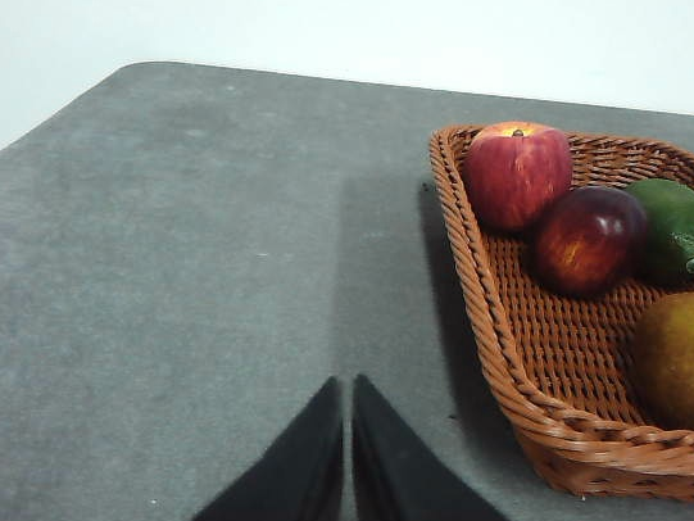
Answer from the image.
Q: How far does the brown wicker basket at column 531, row 418 lie from the point of view of this shot, in cm? Don't use digits.
A: twenty centimetres
Q: Okay, how far behind the spot at column 507, row 248 does the spot at column 299, row 75 sit, in cm? Don't use digits.
A: thirty-two centimetres
Q: Give me the range from the camera to the spot at column 0, row 476. [cm] Don't use digits.
A: twenty-two centimetres
